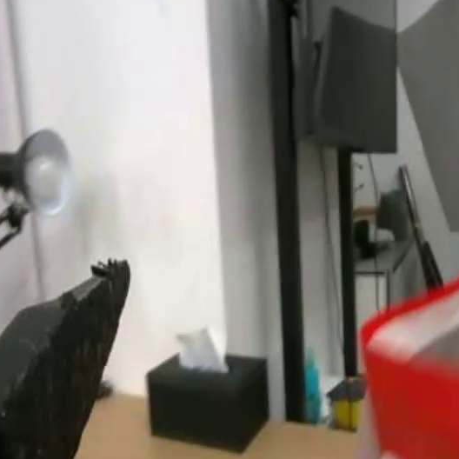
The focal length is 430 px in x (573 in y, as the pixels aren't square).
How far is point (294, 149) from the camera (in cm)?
91.0
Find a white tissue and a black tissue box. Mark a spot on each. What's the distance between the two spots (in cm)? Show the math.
White tissue: pixel (204, 346), depth ≈ 79.4 cm
Black tissue box: pixel (213, 409), depth ≈ 74.4 cm
Offset across the image ≈ 8.0 cm
Depth offset = 79.4 - 74.4 = 5.0 cm
Straight-line distance = √(offset across the image² + depth offset²) = √(8.0² + 5.0²) = 9.4 cm
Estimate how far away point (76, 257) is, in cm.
102.3
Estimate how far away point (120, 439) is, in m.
0.808
